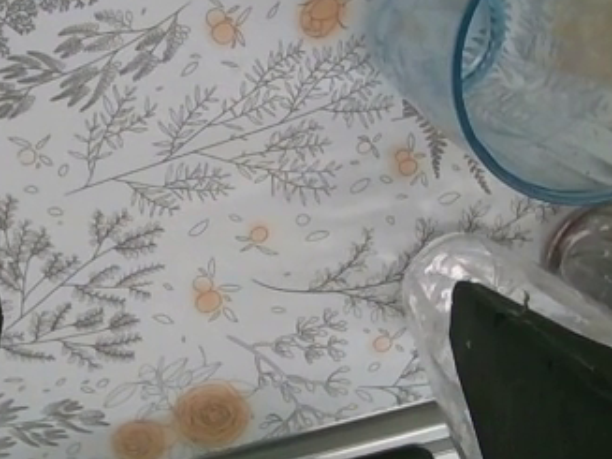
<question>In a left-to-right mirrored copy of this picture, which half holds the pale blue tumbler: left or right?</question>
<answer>left</answer>
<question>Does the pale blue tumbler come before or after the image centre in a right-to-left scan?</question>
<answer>before</answer>
